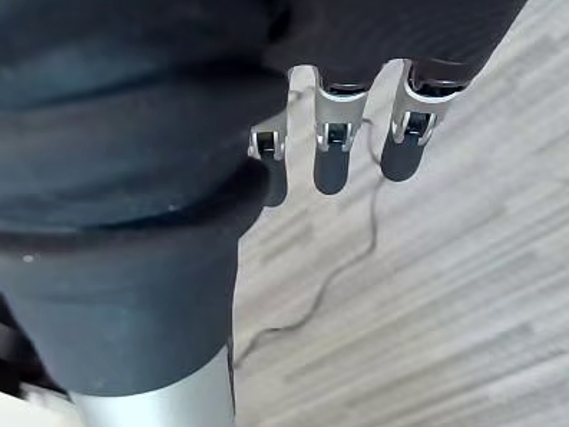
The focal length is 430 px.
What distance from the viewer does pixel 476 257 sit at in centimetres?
60.6

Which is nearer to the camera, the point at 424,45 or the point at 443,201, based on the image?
the point at 424,45

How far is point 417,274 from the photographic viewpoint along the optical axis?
24.96 inches

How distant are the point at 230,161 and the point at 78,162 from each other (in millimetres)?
21

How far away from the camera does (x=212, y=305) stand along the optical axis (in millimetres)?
68

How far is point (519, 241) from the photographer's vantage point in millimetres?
589

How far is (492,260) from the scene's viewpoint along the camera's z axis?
594mm

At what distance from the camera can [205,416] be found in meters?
0.074

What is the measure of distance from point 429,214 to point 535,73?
0.287 metres

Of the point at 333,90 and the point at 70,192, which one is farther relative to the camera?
the point at 333,90

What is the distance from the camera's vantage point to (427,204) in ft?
2.255

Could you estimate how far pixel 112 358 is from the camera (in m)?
0.064

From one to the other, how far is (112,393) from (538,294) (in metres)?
0.596

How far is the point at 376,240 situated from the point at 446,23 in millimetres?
646

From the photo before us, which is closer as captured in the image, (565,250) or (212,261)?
(212,261)

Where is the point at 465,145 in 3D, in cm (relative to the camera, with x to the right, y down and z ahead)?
(29.5, -11.0, 70.5)

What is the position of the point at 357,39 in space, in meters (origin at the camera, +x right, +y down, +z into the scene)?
(0.012, -0.028, 0.072)

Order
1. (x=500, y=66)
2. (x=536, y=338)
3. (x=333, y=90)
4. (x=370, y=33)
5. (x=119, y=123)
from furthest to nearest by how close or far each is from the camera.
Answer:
(x=500, y=66) > (x=536, y=338) > (x=333, y=90) > (x=370, y=33) > (x=119, y=123)

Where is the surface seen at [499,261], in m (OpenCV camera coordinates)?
(0.296, 0.066, 0.587)

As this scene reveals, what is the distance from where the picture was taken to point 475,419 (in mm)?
505

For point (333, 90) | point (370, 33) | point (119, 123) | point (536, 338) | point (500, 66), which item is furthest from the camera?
point (500, 66)

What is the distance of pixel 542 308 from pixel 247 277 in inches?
18.75
